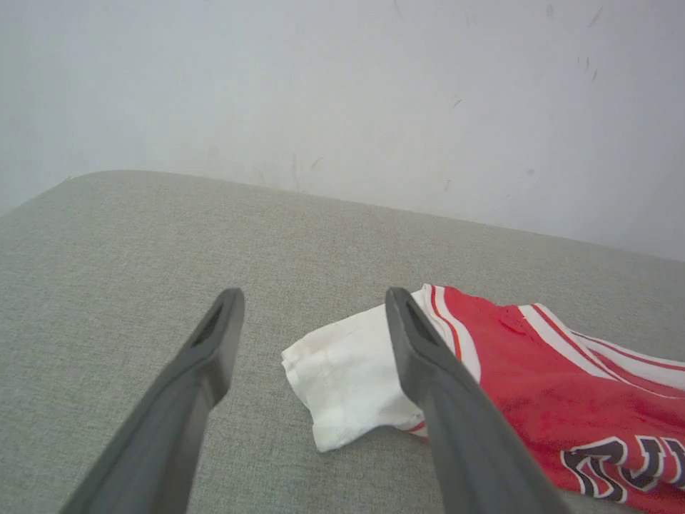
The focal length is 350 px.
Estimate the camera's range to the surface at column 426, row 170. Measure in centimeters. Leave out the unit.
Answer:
60.3
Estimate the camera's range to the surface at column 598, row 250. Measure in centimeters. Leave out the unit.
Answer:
44.7
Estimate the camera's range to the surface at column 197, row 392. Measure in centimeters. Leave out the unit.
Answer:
7.1
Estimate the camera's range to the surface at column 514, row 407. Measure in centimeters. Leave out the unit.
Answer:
19.2
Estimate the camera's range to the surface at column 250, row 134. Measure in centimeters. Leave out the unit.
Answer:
59.1
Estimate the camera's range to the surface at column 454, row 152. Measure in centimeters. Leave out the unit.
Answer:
58.2
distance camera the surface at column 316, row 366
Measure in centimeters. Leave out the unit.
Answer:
20.8
